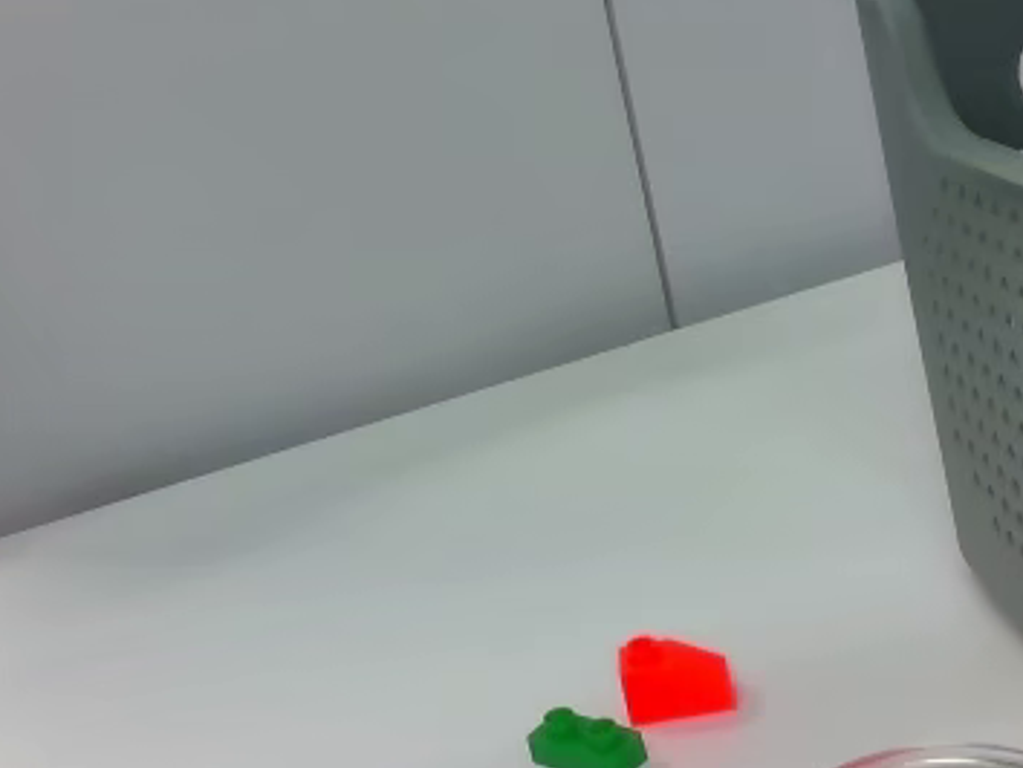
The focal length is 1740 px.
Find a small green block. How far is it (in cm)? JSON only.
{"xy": [588, 749], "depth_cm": 51.0}
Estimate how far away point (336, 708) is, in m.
0.58
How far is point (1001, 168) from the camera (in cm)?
41.8
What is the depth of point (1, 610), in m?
0.72
